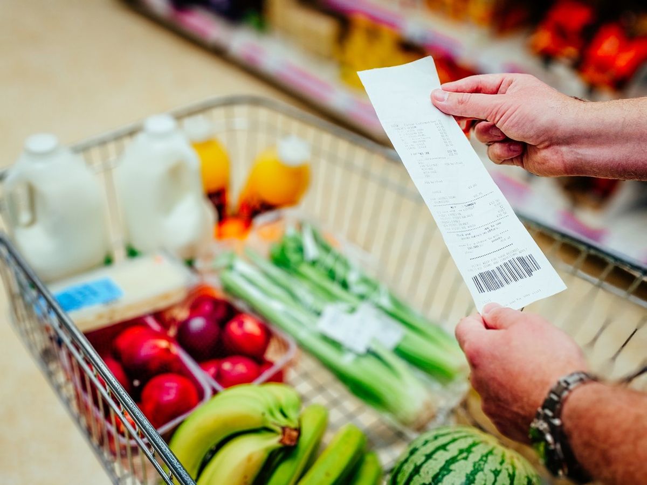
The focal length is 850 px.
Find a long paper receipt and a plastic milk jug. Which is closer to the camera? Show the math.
Long paper receipt: pixel (459, 191), depth: about 86.3 cm
Plastic milk jug: pixel (56, 209), depth: about 112.0 cm
Compare the depths: 86.3 < 112.0
Answer: long paper receipt
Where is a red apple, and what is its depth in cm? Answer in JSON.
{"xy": [151, 357], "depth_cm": 105.5}
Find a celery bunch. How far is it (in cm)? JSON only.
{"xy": [301, 324], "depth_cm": 121.8}
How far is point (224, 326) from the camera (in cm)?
117.6
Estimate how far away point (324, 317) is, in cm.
122.5
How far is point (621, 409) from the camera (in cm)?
75.5
